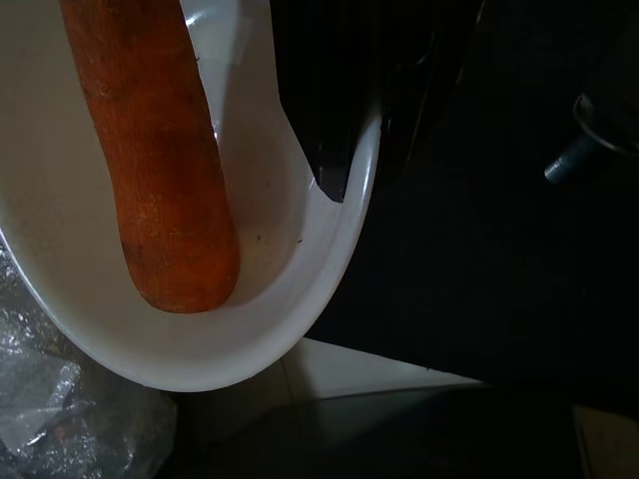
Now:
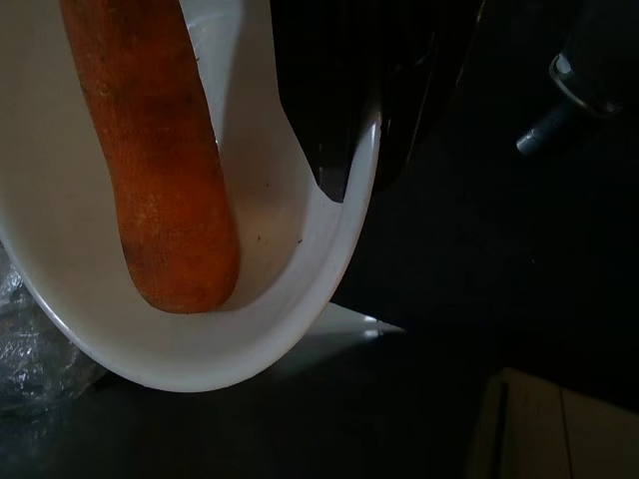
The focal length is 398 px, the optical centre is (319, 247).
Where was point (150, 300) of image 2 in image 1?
on the gripper
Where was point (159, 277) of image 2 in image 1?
on the gripper
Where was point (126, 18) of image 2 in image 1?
on the gripper
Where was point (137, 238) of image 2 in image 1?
on the gripper
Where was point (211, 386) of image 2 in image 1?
on the gripper
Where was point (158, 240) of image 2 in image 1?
on the gripper
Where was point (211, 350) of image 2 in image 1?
on the gripper
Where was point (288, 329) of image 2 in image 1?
on the gripper
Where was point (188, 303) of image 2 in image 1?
on the gripper
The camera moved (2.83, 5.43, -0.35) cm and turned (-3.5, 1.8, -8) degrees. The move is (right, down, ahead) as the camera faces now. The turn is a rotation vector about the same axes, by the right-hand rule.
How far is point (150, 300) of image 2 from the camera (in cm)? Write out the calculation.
Same point in image 1: it moves with the camera, so can't triangulate
Depth by eye ≈ 10.8 cm
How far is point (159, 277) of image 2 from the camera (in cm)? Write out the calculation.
Same point in image 1: it moves with the camera, so can't triangulate
Depth by eye ≈ 10.4 cm
